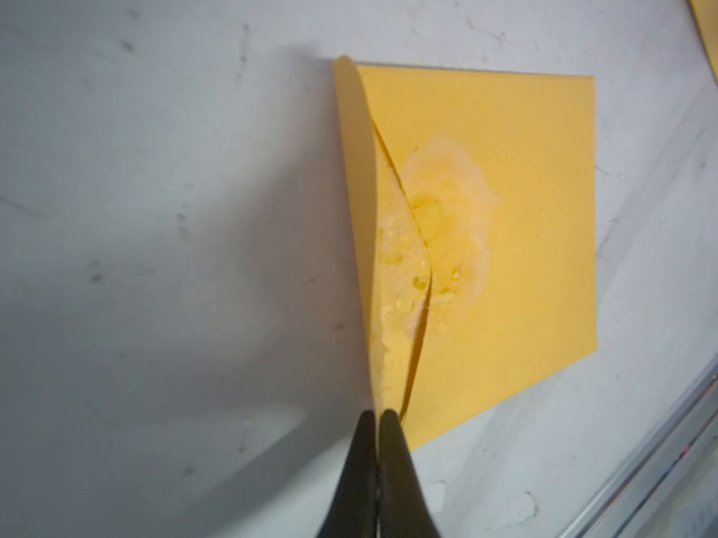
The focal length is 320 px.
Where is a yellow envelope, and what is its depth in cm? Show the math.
Location: (470, 150)
Opposite edges: (464, 71), (466, 419)
Size in pixels = sqrt((466 - 464)^2 + (419 - 71)^2) = 348 px
Actual size ≈ 11.4 cm
Distance from the camera = focal length * actual size / size in pixels = 320 * 11.4 / 348 = 10.5 cm
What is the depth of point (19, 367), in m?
0.069
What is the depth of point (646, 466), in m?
0.199
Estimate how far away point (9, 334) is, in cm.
6.7
